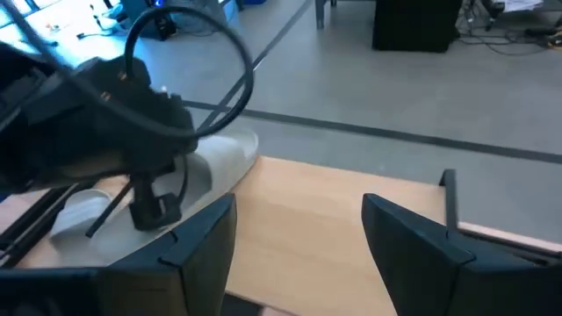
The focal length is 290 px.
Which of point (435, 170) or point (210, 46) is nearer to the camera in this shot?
point (435, 170)

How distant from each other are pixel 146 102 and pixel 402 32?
101.42 inches

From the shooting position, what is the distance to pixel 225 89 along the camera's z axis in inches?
97.24

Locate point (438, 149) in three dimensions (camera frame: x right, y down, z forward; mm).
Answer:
(964, -52, 1727)

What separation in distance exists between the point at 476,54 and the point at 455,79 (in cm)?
41.0

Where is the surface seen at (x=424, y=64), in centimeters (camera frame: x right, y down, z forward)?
(118.2, -76.5, 232.2)

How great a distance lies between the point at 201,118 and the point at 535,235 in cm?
213.1

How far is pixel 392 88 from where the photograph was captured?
217.5 centimetres

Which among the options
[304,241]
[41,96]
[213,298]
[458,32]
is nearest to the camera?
[213,298]

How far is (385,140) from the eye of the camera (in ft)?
6.015

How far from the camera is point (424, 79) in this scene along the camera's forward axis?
7.194 ft

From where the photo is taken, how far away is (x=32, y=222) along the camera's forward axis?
1.950ft

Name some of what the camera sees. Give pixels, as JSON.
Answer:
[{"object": "held slide", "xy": [219, 162]}]

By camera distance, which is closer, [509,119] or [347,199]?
[347,199]

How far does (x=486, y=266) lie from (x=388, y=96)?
2.249 m

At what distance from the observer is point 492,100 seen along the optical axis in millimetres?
1946

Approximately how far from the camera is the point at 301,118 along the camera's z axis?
2.073m

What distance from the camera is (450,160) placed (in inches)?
65.55
